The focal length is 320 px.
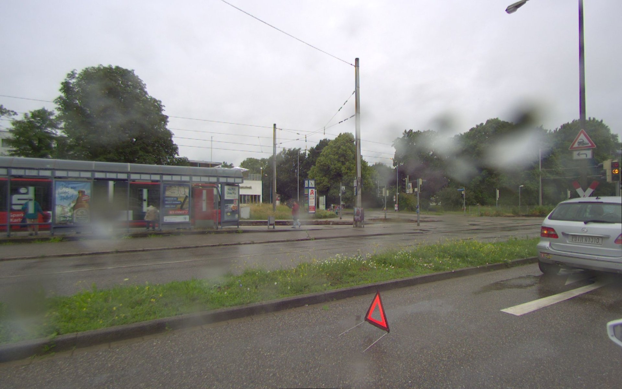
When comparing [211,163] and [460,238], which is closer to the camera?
[460,238]

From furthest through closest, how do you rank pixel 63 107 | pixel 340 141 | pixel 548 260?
pixel 340 141 > pixel 63 107 > pixel 548 260

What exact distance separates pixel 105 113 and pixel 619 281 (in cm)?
4651

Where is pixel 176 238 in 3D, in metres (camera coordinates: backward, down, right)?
(-13.17, 1.66, -5.64)

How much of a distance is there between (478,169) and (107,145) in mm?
62700

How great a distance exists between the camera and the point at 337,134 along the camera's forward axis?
7223 cm

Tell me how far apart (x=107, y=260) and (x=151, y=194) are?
3.23 metres

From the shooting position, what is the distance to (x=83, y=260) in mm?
13231

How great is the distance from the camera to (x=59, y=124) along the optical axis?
139 feet

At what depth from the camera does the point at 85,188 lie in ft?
43.8

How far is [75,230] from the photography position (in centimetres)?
1341

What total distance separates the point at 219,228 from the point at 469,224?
470 inches

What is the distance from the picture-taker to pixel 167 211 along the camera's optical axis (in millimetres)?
14957

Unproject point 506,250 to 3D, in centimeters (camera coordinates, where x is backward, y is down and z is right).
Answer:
(-802, 128, 486)

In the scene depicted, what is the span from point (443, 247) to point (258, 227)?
1100cm

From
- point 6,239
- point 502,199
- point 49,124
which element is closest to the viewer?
point 6,239

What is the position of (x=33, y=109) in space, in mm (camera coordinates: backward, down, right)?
(-45870, -12141, -40241)

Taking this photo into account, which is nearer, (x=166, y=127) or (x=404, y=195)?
(x=166, y=127)

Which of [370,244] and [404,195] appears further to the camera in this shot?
[404,195]

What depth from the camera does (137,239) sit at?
12.6m

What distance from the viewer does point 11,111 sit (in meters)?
49.6

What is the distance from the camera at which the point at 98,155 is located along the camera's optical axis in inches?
1489

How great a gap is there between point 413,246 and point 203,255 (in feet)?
37.4
